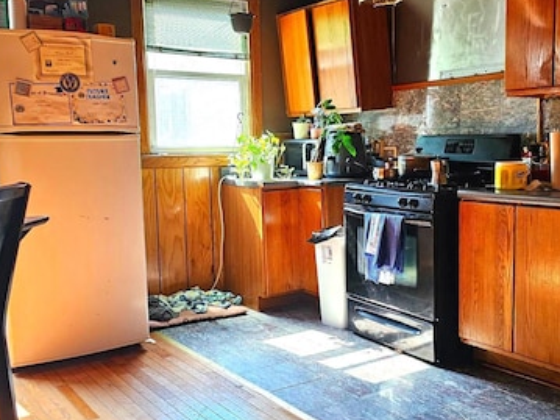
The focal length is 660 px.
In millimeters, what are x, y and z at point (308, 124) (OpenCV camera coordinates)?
(213, -634, 4855)

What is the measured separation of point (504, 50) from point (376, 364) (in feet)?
6.08

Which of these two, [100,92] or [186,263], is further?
[186,263]

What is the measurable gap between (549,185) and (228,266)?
243 cm

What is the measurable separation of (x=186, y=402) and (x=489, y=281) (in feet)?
4.88

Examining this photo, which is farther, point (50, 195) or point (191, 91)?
point (191, 91)

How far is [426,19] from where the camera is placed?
4.15 metres

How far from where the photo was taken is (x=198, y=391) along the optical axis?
3047mm

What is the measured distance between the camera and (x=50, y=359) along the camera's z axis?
3.49 m

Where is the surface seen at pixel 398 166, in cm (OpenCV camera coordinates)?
(73, -27, 400)

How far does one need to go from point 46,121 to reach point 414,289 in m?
2.04

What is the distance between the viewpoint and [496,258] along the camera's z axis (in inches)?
117

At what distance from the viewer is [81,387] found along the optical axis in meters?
3.16

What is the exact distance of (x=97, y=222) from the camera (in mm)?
3568

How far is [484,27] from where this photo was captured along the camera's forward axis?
373 centimetres

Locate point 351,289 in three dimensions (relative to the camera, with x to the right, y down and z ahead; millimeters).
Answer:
(424, 466, 3823)

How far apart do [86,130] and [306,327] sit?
171cm

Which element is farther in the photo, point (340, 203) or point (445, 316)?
point (340, 203)

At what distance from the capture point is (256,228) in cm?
435

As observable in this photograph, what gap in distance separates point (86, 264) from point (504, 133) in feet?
7.88

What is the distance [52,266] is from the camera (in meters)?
3.45
